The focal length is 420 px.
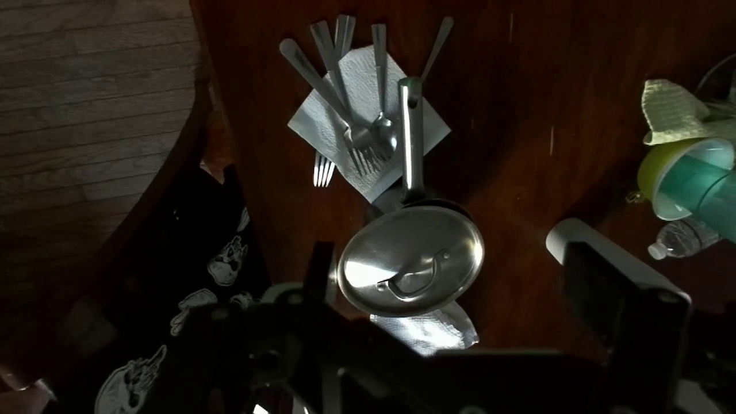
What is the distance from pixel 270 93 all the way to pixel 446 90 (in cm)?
21.6

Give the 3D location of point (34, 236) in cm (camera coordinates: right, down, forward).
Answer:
(-104.1, 8.3, 130.3)

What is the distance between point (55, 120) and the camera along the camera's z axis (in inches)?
45.58

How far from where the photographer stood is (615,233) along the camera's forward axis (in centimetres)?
73.4

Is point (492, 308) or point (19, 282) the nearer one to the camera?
point (492, 308)

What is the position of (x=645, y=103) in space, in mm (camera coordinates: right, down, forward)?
(390, -151, 601)

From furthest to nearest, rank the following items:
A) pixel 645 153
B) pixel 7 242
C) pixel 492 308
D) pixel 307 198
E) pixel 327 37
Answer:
pixel 7 242 > pixel 492 308 > pixel 645 153 > pixel 307 198 > pixel 327 37

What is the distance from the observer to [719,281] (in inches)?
34.57

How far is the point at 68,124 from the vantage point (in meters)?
1.170

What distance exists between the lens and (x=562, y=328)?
0.830 metres

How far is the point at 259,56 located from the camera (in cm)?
46.3

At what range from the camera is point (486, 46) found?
517 millimetres

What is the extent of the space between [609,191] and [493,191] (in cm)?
21.1

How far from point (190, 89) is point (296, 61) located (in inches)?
33.83

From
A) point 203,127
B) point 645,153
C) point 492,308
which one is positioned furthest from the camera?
point 203,127

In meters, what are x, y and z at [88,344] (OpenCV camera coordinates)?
(-0.284, 0.135, 0.423)

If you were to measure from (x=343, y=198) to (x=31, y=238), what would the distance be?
4.113 ft

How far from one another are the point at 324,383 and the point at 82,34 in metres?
1.309

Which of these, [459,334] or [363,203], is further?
[459,334]

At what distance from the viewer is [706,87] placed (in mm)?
626

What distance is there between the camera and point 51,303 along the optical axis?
393 millimetres

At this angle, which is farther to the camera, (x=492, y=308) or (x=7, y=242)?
(x=7, y=242)

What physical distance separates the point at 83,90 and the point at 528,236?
3.881 ft
